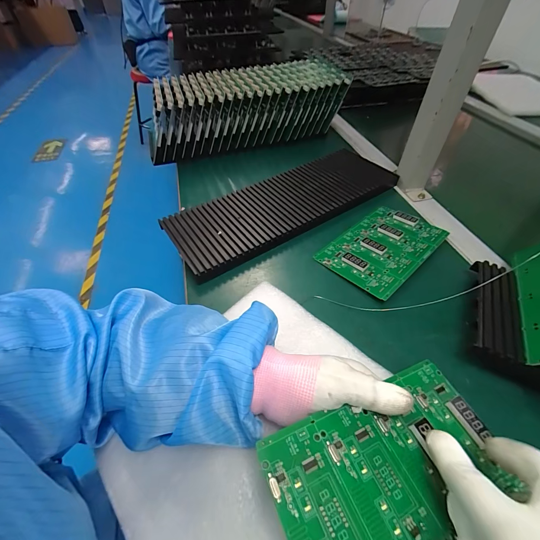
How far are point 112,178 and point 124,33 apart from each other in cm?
90.8

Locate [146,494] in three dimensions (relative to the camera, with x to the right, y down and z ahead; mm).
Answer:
(-101, 185, 228)

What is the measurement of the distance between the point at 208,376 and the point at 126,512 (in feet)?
0.441

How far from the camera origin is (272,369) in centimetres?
22.3

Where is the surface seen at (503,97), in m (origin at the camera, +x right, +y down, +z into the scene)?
(0.749, -0.554, 0.890)

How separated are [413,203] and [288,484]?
1.549ft

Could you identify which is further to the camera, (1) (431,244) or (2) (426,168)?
(2) (426,168)

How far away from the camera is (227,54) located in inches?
43.27

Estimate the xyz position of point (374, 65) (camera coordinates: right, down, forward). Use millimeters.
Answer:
(339, -666, 901)

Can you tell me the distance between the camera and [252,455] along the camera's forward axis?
0.778 feet

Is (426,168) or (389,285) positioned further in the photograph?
(426,168)

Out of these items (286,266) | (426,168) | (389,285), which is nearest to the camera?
(389,285)

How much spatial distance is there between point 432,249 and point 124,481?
44.9 centimetres

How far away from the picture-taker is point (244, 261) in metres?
0.402

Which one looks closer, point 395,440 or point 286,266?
point 395,440

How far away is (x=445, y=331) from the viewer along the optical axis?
0.319 meters

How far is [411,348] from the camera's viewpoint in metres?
0.314

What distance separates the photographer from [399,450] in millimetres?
200

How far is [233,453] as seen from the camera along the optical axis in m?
0.238

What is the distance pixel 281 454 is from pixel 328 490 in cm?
3.5

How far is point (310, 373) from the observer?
0.212 metres

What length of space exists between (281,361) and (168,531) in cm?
15.1

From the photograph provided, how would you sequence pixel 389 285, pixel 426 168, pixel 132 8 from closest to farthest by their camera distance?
pixel 389 285 < pixel 426 168 < pixel 132 8
